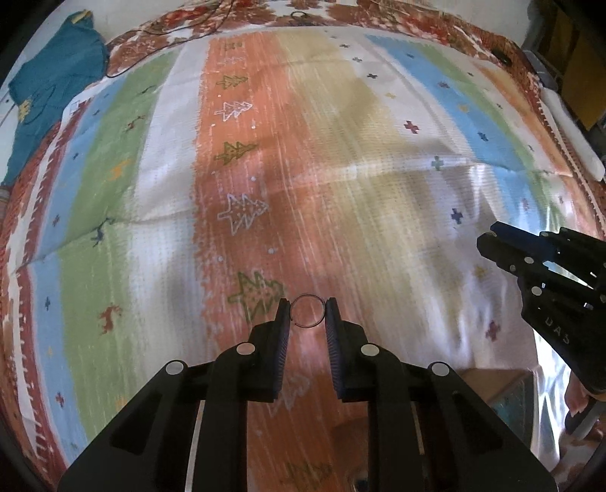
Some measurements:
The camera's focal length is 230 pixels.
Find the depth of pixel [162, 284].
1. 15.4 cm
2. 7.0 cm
1
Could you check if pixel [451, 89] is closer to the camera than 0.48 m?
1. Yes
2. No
1
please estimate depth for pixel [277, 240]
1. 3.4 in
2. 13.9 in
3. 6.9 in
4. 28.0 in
3
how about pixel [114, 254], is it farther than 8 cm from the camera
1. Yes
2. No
1
